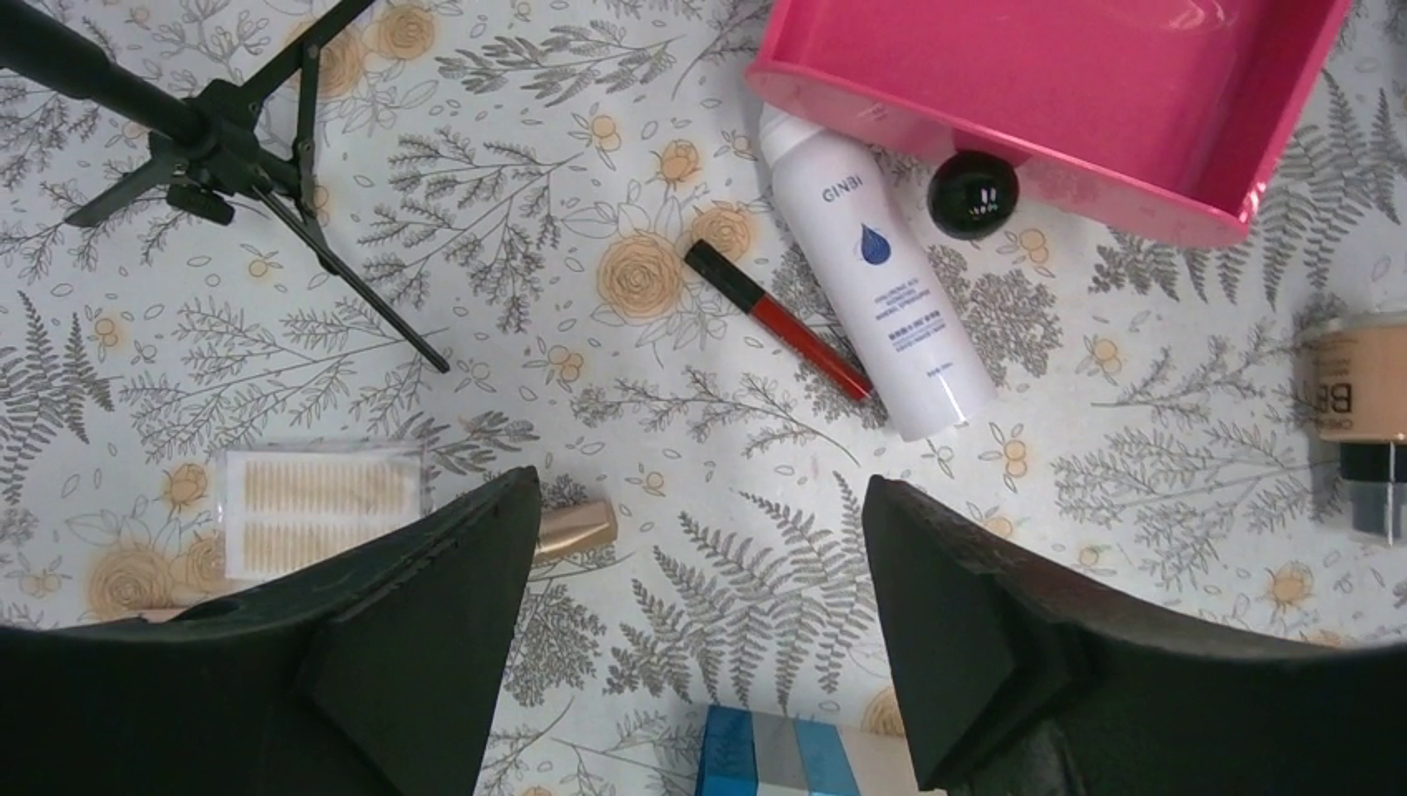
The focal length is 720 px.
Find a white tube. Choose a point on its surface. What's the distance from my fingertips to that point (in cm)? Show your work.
Where the fingertips would meet: at (696, 495), depth ≈ 14.9 cm
White tube: at (876, 277), depth ≈ 28.1 cm
Ahead = object depth - fingertip depth = 28.1 - 14.9 = 13.2 cm
Right of the fingertips ≈ 6.9 cm
Down from the fingertips ≈ -6.9 cm
Straight-line distance = √(ahead² + right² + down²) = √(13.2² + 6.9² + (-6.9)²) = 16.4 cm
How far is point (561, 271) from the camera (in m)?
0.328
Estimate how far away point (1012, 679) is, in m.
0.080
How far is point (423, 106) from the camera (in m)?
0.330
